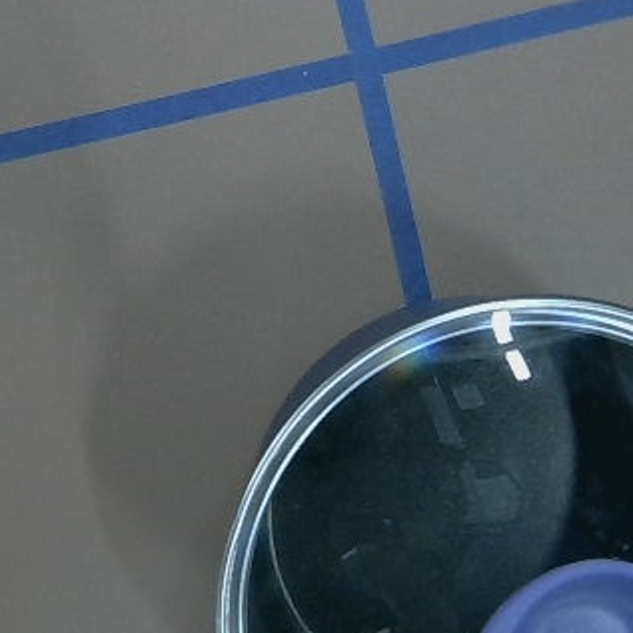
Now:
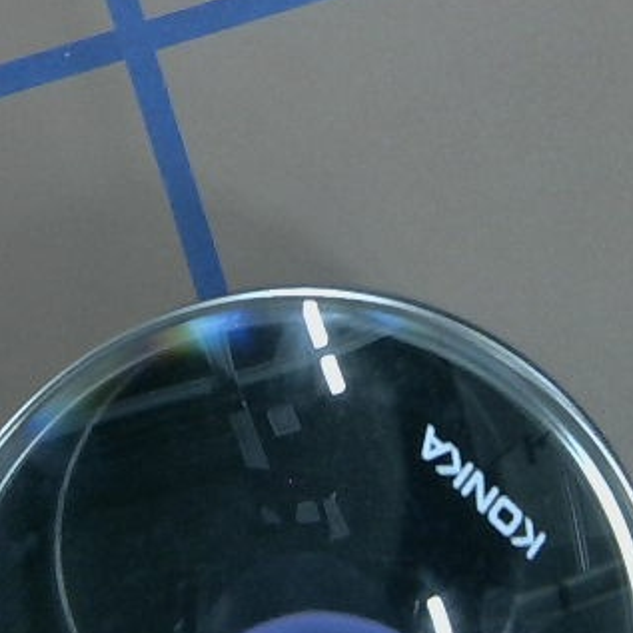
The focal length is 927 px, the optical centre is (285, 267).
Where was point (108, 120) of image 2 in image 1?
[337, 133]
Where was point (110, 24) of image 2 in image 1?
[345, 49]
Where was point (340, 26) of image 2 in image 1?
[546, 64]
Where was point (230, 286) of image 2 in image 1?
[433, 286]
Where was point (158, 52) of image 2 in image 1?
[385, 76]
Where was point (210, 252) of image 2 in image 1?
[417, 255]
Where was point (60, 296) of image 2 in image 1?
[284, 285]
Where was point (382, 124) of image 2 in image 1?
[576, 153]
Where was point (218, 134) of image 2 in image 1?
[432, 152]
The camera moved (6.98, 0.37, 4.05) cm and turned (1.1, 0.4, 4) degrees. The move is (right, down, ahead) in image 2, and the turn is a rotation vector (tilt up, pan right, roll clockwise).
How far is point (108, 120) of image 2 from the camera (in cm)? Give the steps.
Match in image 1: (337, 133)
Lens distortion: small
With the camera's turn undone = (337, 133) rotated by (-1.1, -0.4, -4) degrees = (322, 148)
Disparity in x = 322 − 108 = 214 px
Pixels from centre = 322 − 285 = 37 px
Depth = (focal length × move right − pixels from centre × move ahead) ÷ disparity = (927 × 6.98 − 37 × 4.05) ÷ 214 = (6470.46 − 149.85) ÷ 214 = 6320.61 ÷ 214 = 29.5 cm
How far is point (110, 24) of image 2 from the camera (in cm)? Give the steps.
Match in image 1: (345, 49)
Lens distortion: small
With the camera's turn undone = (345, 49) rotated by (-1.1, -0.4, -4) degrees = (324, 64)
Disparity in x = 324 − 110 = 214 px
Pixels from centre = 324 − 285 = 39 px
Depth = (focal length × move right − pixels from centre × move ahead) ÷ disparity = (927 × 6.98 − 39 × 4.05) ÷ 214 = (6470.46 − 157.95) ÷ 214 = 6312.51 ÷ 214 = 29.5 cm
